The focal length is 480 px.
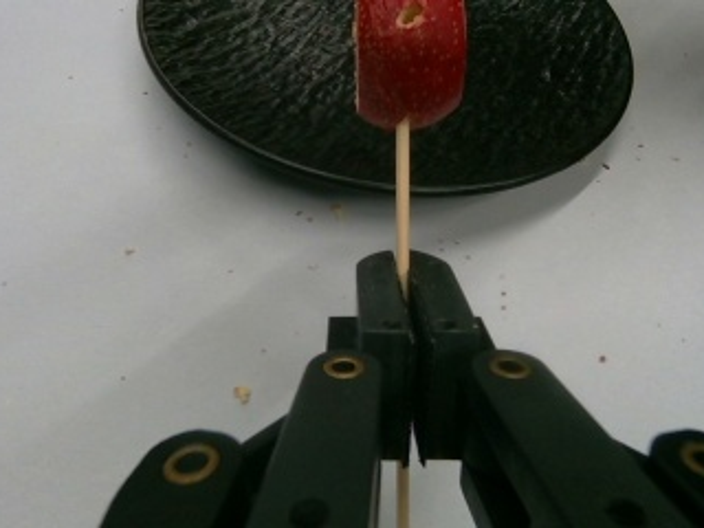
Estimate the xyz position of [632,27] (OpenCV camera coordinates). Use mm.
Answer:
(151, -128, 256)

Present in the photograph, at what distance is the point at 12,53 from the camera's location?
199mm

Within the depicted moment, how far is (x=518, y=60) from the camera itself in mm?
212

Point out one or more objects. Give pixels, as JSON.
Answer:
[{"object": "thin skewer", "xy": [401, 192]}]

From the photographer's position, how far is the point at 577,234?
0.178 m

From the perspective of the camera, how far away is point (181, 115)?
0.190m

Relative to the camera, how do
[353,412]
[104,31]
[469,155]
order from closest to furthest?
[353,412]
[469,155]
[104,31]

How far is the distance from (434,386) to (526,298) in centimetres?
9.7

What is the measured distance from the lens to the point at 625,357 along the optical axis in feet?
0.504

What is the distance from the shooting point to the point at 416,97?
0.093 m

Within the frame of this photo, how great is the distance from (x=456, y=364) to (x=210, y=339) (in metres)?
0.090

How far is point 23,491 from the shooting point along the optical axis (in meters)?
0.119

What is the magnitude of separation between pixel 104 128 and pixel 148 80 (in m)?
0.031

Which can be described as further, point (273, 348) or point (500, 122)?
point (500, 122)

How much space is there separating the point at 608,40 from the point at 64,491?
258 mm

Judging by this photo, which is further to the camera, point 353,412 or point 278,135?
point 278,135

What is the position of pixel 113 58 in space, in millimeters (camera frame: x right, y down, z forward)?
(-103, -89, 204)

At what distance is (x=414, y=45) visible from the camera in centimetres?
8.8
